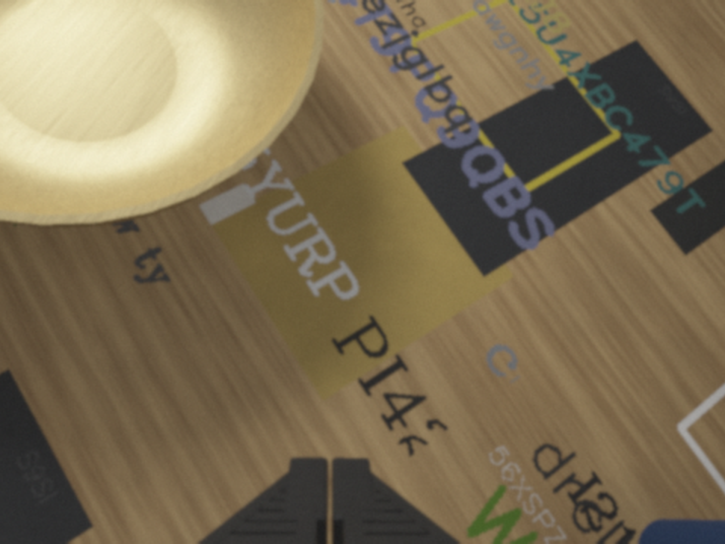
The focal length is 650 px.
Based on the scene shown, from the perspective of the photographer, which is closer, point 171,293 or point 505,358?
point 171,293

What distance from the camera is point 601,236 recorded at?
0.283 metres

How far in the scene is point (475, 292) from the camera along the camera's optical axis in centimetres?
25.8

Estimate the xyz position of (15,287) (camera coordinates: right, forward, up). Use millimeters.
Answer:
(-118, 213, -5)

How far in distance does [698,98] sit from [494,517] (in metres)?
0.227

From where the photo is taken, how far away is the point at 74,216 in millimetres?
182

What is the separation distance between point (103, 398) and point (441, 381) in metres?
0.120

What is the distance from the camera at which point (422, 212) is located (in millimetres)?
264

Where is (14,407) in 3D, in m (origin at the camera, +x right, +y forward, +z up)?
(-0.112, 0.201, -0.044)

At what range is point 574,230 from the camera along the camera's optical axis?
0.920 feet

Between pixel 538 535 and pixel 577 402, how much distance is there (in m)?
0.052

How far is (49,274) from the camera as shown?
0.218m

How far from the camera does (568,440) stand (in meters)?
0.247

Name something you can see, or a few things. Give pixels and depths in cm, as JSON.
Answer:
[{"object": "bowl", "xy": [67, 98], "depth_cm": 23.7}]

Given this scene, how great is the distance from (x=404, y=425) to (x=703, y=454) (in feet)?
0.396

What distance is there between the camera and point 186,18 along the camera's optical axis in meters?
0.262
